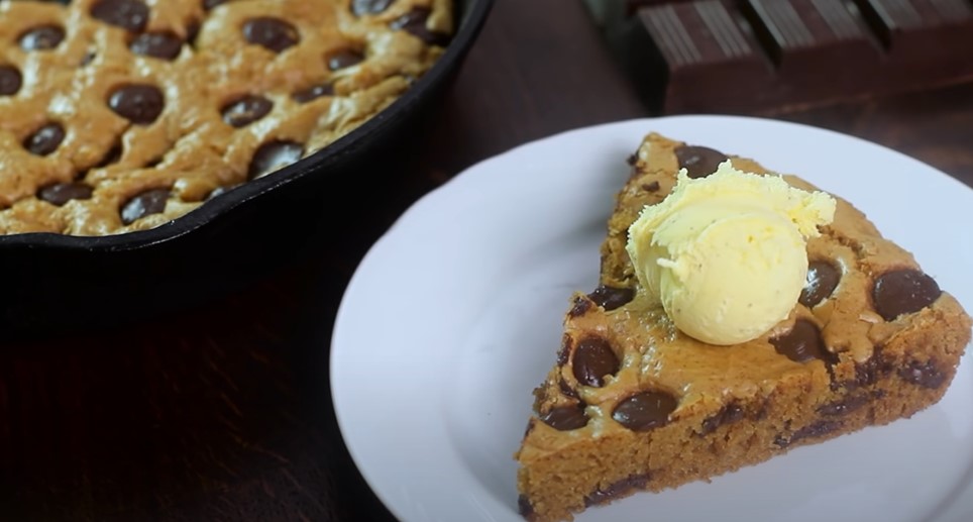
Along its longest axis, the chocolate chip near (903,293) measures 1.4 cm.
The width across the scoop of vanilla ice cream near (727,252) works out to 4.2 cm.
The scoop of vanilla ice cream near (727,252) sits 31.3 cm from the camera.
